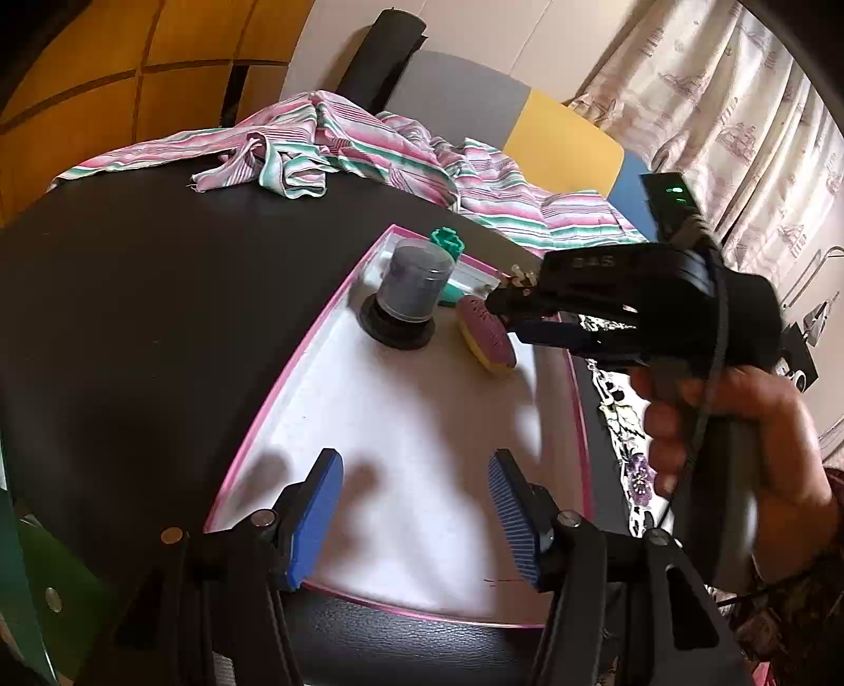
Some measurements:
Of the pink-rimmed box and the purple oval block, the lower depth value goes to the pink-rimmed box.
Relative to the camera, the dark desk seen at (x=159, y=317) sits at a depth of 175 mm.
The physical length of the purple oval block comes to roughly 69 mm.
